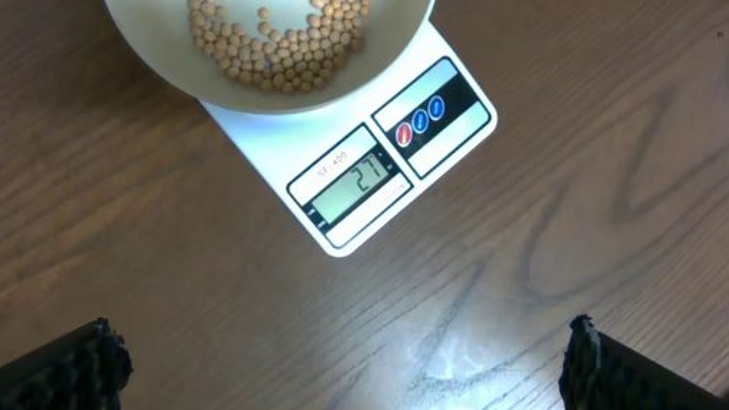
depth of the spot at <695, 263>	14.1in
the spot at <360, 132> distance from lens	12.1in
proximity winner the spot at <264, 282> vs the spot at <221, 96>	the spot at <221, 96>
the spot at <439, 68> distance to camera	12.4in
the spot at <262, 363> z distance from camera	12.5in
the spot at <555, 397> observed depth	13.5in
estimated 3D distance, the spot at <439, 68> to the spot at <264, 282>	7.4in
